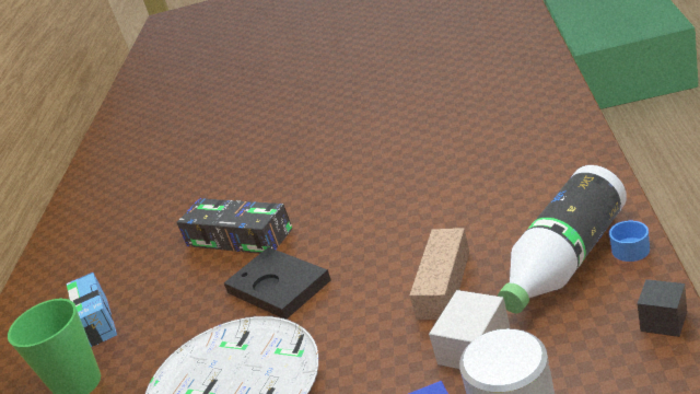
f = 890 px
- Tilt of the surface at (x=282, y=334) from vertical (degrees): 71
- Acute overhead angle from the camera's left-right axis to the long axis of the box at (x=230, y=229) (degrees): 27
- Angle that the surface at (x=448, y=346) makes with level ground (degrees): 90
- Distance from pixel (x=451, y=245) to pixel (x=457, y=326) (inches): 5.8
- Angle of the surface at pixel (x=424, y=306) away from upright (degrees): 0
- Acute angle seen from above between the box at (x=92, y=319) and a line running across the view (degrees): 67
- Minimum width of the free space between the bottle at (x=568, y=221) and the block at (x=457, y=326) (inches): 0.2
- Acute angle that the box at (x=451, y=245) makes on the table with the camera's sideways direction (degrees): 74
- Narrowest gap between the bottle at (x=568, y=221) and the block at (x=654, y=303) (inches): 3.1
